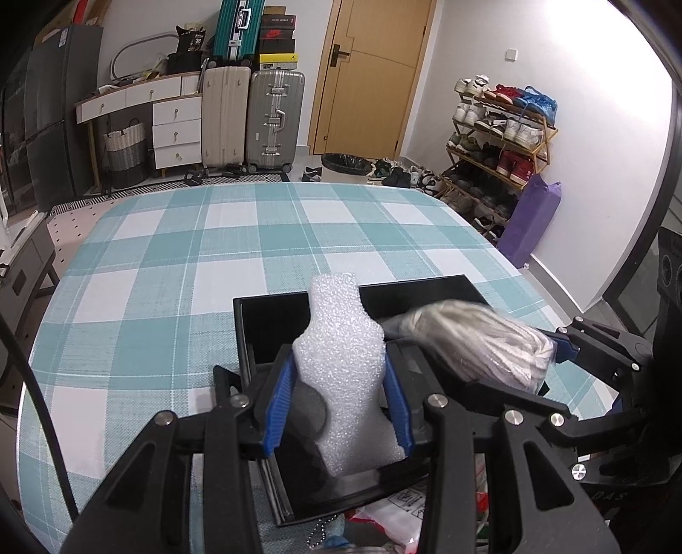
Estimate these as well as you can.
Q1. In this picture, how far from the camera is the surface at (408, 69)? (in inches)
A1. about 67.5 in

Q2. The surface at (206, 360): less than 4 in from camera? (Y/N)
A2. N

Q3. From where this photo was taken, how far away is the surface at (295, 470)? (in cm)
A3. about 13.3 cm

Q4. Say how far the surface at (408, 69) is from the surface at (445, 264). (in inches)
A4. about 94.1 in

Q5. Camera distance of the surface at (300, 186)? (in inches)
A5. about 17.9 in

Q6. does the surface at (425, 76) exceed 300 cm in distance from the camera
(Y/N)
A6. N

